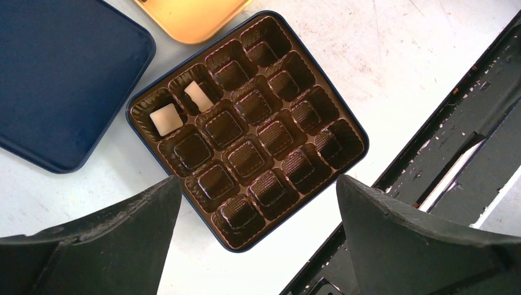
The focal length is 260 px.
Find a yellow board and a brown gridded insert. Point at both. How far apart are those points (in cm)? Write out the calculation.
Yellow board: pixel (190, 19), depth ≈ 30.7 cm
Brown gridded insert: pixel (255, 153), depth ≈ 30.6 cm
Gap across the image ≈ 17.4 cm
Depth gap = 30.7 - 30.6 = 0.1 cm
Straight-line distance = √(gap across the image² + depth gap²) = √(17.4² + 0.1²) = 17.4 cm
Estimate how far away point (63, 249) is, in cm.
6.0
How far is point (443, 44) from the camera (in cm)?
34.9
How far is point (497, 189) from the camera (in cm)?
34.5
